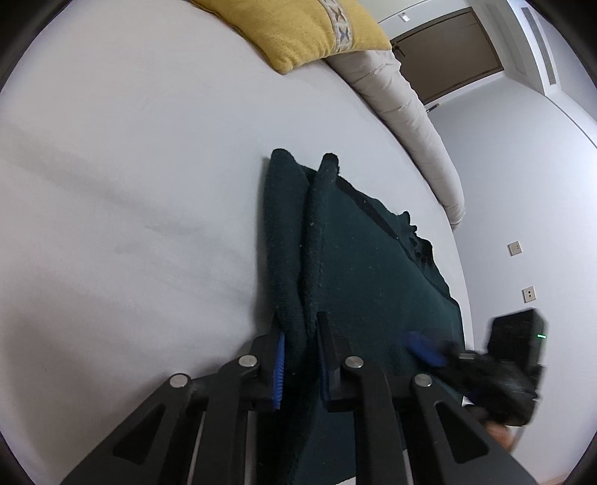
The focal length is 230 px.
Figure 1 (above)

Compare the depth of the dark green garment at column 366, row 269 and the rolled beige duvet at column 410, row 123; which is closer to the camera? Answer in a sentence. It's the dark green garment.
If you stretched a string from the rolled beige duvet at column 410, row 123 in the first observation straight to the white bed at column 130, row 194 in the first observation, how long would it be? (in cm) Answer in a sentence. That's roughly 71.4 cm.
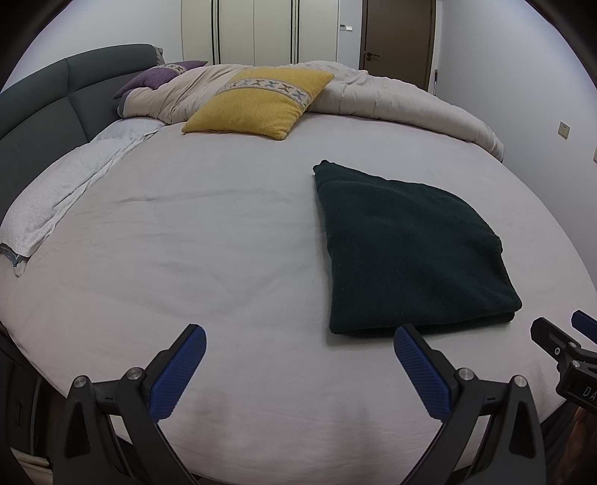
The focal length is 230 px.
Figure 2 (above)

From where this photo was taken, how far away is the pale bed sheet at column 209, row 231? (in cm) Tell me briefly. 29.2 cm or so.
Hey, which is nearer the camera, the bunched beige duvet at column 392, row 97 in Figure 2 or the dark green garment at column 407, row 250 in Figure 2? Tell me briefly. Should be the dark green garment.
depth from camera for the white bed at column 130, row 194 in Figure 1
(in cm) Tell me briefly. 8.4 cm.
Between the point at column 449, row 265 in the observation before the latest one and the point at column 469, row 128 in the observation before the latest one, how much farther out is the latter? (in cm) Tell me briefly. Close to 93.0 cm.
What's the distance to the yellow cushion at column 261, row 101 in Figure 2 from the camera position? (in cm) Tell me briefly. 55.1 cm from the camera.
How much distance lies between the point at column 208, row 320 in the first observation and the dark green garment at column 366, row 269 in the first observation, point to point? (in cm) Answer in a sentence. That's roughly 12.2 cm.
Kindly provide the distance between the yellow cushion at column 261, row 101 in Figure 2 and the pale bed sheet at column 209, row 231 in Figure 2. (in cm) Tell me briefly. Approximately 49.0 cm.
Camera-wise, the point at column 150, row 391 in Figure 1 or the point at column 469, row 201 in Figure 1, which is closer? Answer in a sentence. It's the point at column 150, row 391 in Figure 1.
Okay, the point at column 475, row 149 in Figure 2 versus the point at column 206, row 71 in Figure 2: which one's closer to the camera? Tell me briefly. Closer: the point at column 475, row 149 in Figure 2
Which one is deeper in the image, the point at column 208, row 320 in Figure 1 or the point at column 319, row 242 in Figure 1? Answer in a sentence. The point at column 319, row 242 in Figure 1 is deeper.
